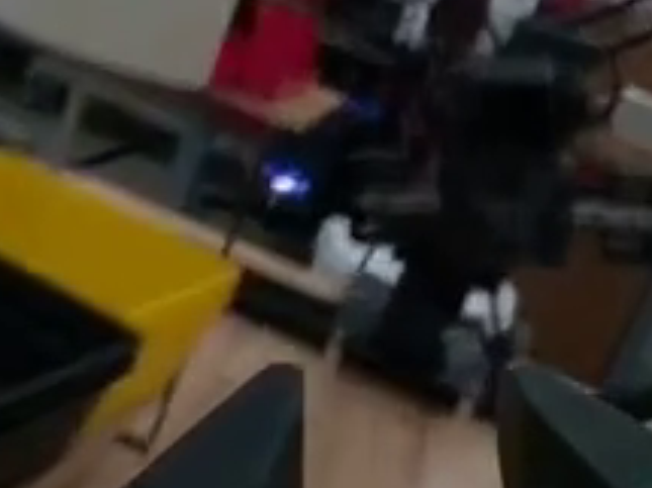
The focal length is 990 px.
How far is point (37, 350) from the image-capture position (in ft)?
1.308

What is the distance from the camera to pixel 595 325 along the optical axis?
234.7 centimetres

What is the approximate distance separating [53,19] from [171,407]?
25.0 cm

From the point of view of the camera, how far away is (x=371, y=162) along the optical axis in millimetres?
594

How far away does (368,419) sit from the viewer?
2.247 feet

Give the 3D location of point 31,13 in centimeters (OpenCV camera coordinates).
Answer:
(-18.4, -14.4, 61.3)

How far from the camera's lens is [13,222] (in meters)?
0.520

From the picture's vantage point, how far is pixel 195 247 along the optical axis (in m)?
0.513

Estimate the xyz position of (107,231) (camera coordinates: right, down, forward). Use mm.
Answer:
(-115, -6, 516)

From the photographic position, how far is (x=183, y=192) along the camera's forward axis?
323.1cm

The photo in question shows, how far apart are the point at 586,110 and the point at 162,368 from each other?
0.293 m

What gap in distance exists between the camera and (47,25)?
2.005ft

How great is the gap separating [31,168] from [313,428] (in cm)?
24.6

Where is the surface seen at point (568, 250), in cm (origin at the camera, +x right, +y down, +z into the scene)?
(13.9, 0.3, 56.4)

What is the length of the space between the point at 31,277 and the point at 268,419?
330 millimetres

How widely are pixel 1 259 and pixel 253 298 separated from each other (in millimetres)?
405

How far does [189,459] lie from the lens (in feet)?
0.257
